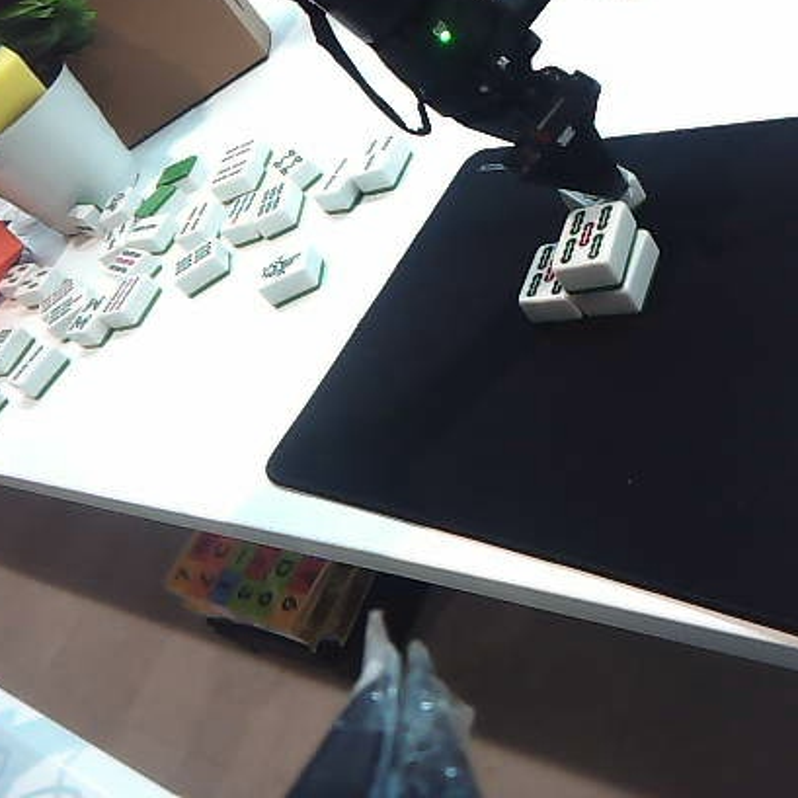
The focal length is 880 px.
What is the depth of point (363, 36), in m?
0.428
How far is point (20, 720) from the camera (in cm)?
53.2
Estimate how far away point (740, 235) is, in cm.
46.5
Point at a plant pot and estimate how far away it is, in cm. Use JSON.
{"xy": [57, 159], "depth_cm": 94.5}
